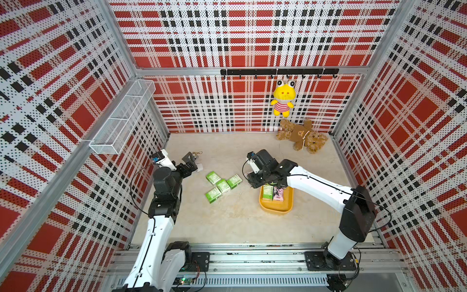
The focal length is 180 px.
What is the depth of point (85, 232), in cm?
63.8
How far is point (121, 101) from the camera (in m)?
0.776
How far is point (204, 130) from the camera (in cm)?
128.3
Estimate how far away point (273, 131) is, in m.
1.287
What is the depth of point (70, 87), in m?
0.585
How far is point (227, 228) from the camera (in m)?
0.849
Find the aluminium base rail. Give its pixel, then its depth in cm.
(235, 266), 74.3 cm
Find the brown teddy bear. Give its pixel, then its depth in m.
(303, 136), 1.113 m
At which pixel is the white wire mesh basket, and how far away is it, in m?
(112, 136), 0.704 m
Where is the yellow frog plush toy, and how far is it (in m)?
(282, 104), 1.003 m
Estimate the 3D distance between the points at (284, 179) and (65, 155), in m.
0.703
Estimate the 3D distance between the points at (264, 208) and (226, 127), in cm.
64.9
